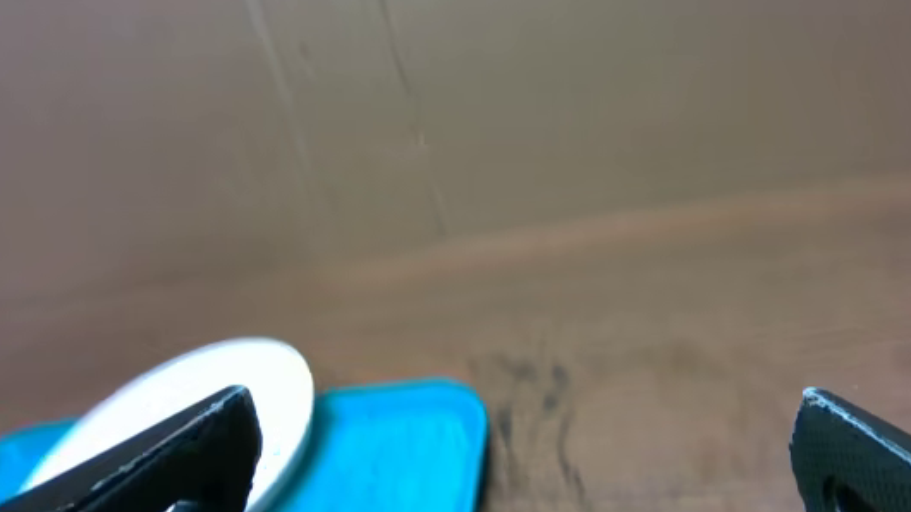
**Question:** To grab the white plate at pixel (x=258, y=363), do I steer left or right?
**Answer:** Left, I think.

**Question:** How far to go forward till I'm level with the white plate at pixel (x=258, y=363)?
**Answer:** Still 0.268 meters.

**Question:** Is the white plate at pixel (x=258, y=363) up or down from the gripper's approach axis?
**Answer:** The gripper should go down.

